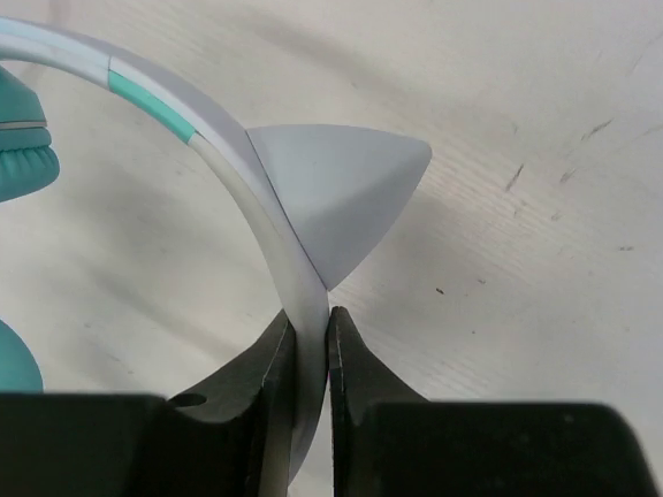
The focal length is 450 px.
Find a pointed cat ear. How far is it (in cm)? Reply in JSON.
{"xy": [343, 180], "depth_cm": 11.7}
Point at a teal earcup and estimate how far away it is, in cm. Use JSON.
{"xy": [10, 159], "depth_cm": 11.5}
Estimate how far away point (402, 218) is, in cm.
24.1
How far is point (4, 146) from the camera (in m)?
0.11
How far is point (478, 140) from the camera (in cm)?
22.9
